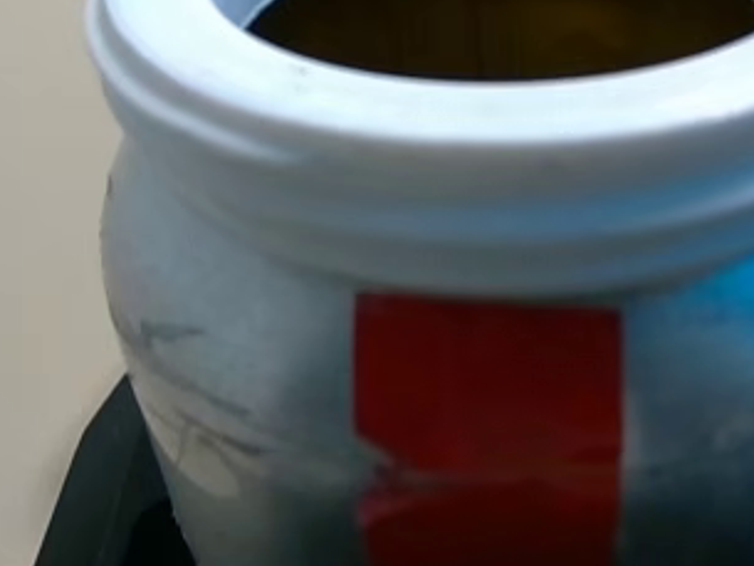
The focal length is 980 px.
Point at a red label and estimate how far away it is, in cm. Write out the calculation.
Position in the image: (485, 401)
Edge pixels: (381, 448), (619, 448)
Size in the image = 619 - 381 = 238 px
True size ≈ 1.5 cm
Distance = focal length × true size / size in the image = 980 × 1.5 / 238 = 6.2 cm
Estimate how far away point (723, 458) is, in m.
0.06
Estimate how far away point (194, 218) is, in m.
0.06
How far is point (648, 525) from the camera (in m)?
0.06
